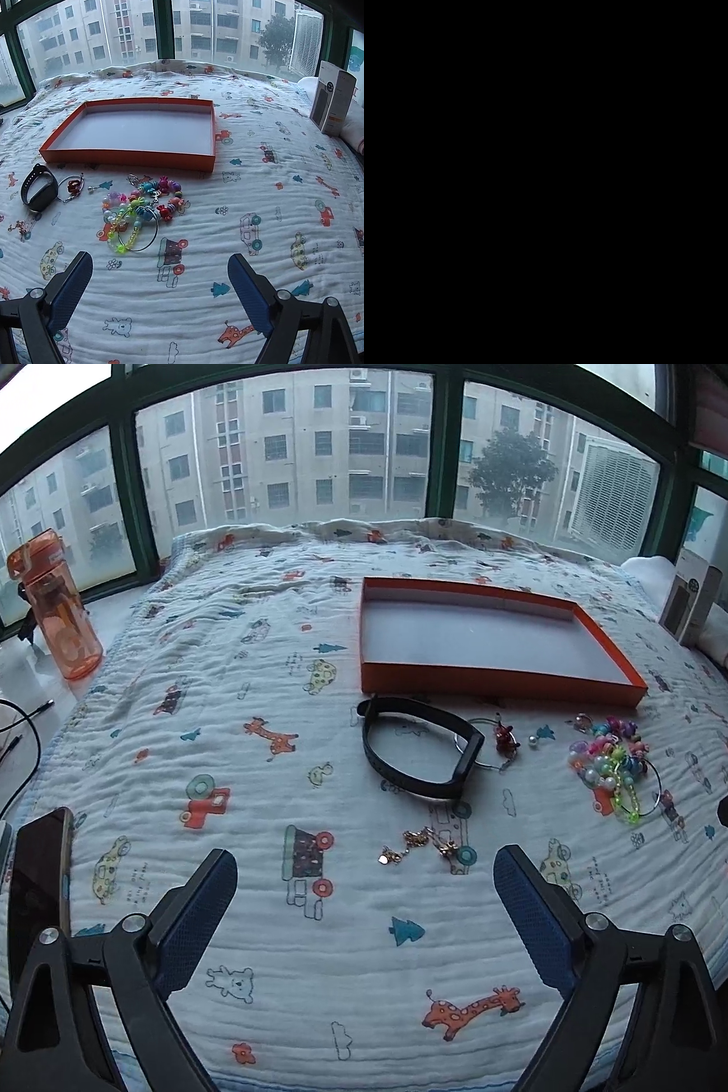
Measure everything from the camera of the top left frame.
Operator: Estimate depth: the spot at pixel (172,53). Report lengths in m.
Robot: 0.552 meters
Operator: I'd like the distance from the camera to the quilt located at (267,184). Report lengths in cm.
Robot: 25.9 centimeters
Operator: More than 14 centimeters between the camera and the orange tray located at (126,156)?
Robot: Yes
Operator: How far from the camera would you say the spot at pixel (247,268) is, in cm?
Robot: 9.0 centimeters
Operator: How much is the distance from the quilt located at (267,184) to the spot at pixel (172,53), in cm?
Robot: 55.1 centimeters
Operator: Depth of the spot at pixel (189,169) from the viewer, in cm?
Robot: 27.3 centimeters
